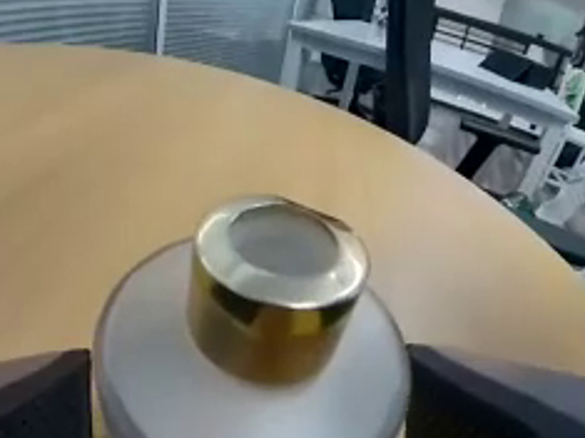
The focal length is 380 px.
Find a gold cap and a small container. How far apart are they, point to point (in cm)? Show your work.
Gold cap: at (275, 272), depth ≈ 5.5 cm
Small container: at (252, 372), depth ≈ 5.7 cm
Difference in the image plane ≈ 1.8 cm
Depth difference = 5.7 - 5.5 = 0.2 cm
Total distance = √(difference in the image plane² + depth difference²) = √(1.8² + 0.2²) = 1.8 cm
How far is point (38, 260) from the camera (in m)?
0.170
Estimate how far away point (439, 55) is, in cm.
128.6
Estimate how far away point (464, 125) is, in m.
0.994
